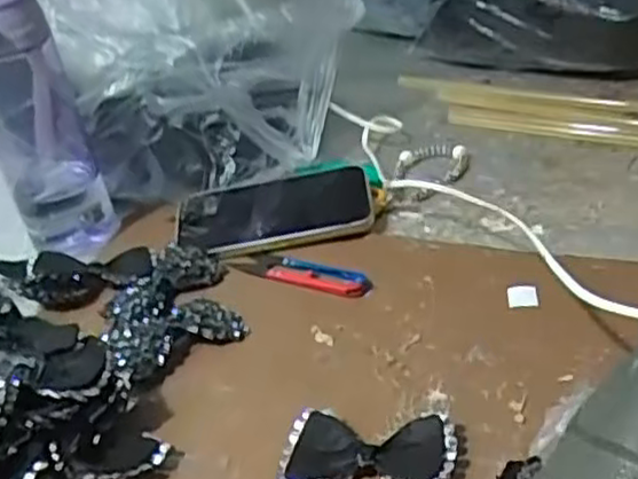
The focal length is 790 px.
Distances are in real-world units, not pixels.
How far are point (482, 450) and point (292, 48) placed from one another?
41.6 cm

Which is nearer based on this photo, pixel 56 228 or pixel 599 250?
pixel 599 250

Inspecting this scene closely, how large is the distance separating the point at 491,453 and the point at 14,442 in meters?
0.25

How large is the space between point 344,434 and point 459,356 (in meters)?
0.10

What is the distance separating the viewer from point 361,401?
1.571ft

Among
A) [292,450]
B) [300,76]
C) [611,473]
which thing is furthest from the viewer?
[300,76]

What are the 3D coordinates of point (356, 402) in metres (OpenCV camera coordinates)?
(0.023, 0.100, 0.478)

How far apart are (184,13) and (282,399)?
1.336 feet

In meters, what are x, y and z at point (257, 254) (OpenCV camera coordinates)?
(-0.047, 0.013, 0.629)

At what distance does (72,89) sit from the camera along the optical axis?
2.149ft

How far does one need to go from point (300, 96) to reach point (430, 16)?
0.29 m

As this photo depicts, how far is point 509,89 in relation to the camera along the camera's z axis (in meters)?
0.83

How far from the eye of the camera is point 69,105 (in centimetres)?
66.4

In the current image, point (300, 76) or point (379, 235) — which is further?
point (300, 76)

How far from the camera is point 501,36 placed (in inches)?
33.22

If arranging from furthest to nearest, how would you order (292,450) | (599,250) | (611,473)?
(599,250)
(292,450)
(611,473)

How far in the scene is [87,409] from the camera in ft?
1.49

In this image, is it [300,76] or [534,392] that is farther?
[300,76]

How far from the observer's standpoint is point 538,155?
2.357 ft

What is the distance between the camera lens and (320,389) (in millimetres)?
496

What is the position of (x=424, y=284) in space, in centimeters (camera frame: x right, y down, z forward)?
(7.6, 3.3, 56.8)

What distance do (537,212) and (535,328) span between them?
145mm

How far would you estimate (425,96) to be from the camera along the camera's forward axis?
87.1cm
